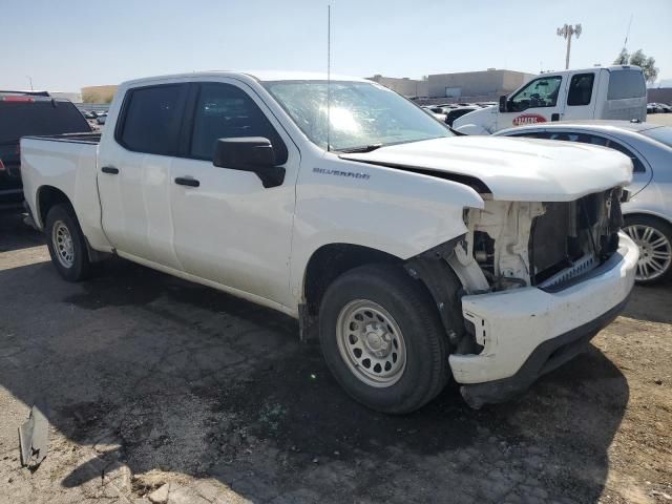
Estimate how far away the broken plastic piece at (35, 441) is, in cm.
321.3
